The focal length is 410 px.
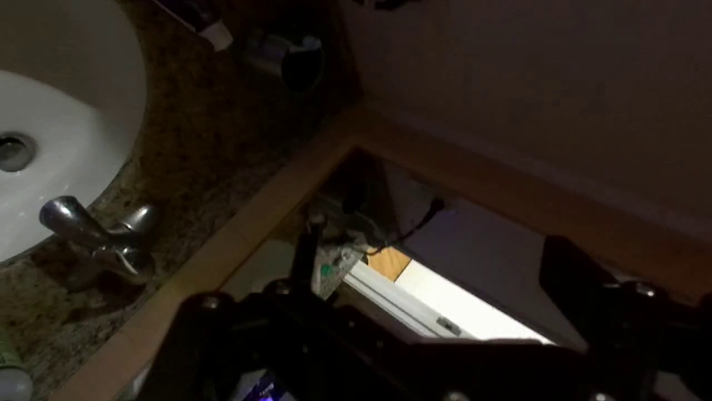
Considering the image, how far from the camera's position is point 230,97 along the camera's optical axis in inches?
24.03

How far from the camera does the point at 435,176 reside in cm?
63.7

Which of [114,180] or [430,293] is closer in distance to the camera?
[114,180]

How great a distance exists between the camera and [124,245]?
0.543 m

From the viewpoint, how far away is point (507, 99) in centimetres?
53.7

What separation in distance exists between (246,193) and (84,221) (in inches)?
9.87

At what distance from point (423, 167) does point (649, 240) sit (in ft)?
1.030

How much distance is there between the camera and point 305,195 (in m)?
0.659

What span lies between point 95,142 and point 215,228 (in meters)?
0.211

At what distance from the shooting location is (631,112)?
0.443 meters

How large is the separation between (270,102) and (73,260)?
0.358 metres

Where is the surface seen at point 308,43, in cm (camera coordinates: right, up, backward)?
(-6.7, 22.7, -58.6)

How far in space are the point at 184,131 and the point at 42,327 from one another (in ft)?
1.061

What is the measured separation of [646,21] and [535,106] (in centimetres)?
15.8

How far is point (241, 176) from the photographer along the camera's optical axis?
0.682 meters

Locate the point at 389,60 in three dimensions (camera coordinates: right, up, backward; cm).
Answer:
(5.2, 22.0, -63.6)

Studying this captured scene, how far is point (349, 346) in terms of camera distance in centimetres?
8.6

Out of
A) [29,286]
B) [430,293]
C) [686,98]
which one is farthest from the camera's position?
[430,293]

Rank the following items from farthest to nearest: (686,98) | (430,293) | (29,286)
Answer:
(430,293) → (29,286) → (686,98)

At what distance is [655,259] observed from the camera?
19.59 inches

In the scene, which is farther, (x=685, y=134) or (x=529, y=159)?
(x=529, y=159)

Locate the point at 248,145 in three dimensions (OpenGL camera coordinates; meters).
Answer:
(-0.176, 0.093, -0.670)

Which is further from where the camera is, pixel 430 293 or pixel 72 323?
pixel 430 293
